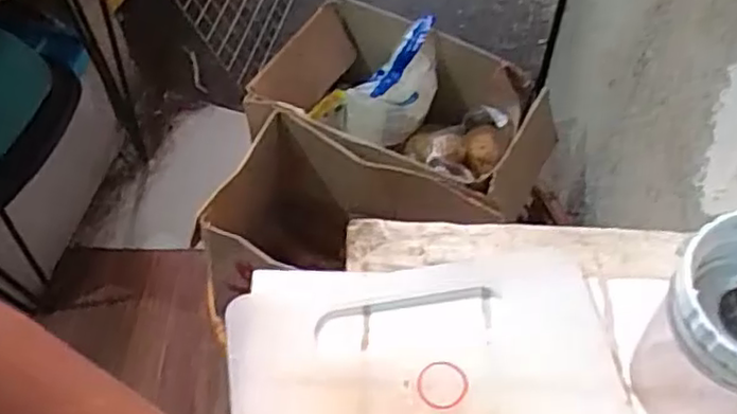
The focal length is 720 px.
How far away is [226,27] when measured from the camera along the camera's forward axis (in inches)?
69.81

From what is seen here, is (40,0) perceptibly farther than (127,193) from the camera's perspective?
No

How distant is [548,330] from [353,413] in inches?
5.64

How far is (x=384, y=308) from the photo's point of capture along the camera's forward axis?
0.508 m

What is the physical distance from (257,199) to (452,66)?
0.348 m

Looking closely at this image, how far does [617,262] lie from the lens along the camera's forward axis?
1.773ft

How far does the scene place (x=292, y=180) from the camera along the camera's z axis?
3.357 feet

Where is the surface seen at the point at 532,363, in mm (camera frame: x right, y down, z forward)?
(108, 103, 481)

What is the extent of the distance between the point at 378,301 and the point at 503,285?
0.294 ft

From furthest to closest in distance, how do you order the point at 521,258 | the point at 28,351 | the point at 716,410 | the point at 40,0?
1. the point at 40,0
2. the point at 521,258
3. the point at 716,410
4. the point at 28,351

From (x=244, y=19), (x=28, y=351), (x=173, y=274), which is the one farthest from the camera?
(x=244, y=19)

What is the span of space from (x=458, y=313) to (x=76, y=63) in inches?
50.84

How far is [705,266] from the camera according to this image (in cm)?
40.6

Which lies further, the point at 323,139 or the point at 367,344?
the point at 323,139

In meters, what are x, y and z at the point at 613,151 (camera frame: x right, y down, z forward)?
(0.314, -0.071, 0.930)

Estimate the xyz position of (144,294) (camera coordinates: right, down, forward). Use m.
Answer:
(-0.498, 0.195, 1.595)

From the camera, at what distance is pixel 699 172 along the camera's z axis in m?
0.672

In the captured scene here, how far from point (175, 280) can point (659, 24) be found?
1.174 m

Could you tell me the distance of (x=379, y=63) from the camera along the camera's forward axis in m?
1.050

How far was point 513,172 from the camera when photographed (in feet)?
3.000

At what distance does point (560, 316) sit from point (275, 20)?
171.2 centimetres

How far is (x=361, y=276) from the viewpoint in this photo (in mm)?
522

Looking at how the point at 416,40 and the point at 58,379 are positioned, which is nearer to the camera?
the point at 58,379
